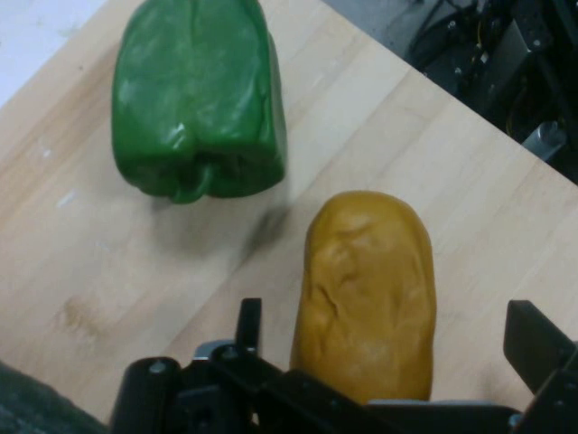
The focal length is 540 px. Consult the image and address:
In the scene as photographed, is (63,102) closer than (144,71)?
No

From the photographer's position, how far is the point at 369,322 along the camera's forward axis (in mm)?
188

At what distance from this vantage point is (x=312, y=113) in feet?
0.880

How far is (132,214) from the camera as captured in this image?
259mm

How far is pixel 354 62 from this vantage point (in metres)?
0.274

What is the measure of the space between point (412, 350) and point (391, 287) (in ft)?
0.073

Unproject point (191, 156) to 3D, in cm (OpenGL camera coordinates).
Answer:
(-3.6, 2.2, -20.2)

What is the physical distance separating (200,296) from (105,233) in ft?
0.178

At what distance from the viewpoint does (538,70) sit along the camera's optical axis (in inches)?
22.01

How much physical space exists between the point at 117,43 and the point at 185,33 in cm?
8.8

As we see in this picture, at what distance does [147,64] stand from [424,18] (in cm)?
83.4

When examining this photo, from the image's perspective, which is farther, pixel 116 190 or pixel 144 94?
pixel 116 190

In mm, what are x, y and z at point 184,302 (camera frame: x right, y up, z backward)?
(-48, -39, -248)

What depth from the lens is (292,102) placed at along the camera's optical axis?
0.270 m

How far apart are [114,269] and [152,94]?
3.60 inches

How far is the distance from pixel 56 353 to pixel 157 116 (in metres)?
0.120

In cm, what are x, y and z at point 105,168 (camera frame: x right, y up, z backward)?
(-8.9, 2.3, -26.5)

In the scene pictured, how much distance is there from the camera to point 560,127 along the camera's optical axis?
1.870 feet

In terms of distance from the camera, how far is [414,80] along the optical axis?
0.886 ft

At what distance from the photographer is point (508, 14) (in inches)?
23.28

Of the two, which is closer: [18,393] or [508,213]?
[18,393]
